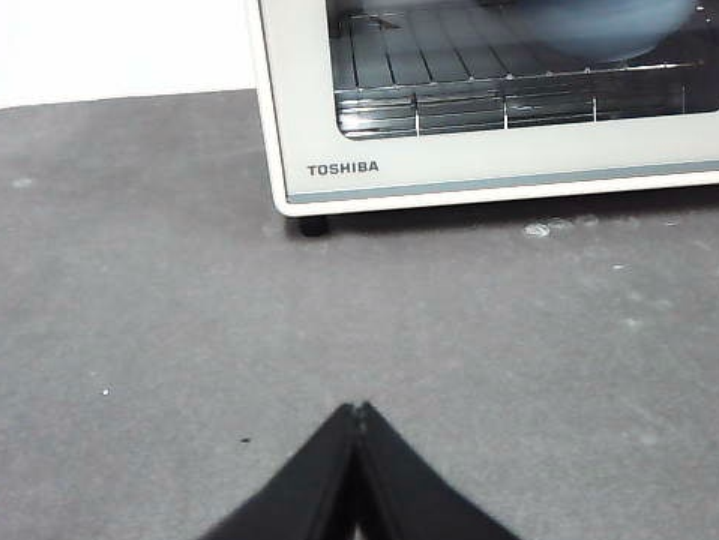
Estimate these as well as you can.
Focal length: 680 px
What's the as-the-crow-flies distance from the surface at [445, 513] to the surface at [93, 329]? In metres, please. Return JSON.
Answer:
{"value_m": 0.320}
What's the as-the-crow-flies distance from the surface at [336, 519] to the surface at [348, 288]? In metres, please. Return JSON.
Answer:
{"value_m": 0.286}
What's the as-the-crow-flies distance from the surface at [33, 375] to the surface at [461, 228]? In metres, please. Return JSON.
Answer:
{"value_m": 0.257}
